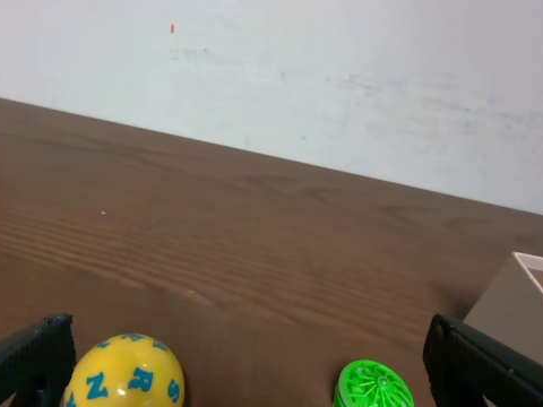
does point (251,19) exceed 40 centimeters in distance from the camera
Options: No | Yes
Yes
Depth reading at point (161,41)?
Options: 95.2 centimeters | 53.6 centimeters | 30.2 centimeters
53.6 centimeters
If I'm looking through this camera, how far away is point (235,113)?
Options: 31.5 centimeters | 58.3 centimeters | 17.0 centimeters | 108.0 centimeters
58.3 centimeters
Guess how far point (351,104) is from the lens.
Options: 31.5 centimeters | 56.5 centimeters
56.5 centimeters
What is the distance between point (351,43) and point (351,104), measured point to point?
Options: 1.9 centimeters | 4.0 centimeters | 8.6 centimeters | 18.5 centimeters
8.6 centimeters
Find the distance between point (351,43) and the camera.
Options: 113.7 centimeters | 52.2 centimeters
52.2 centimeters
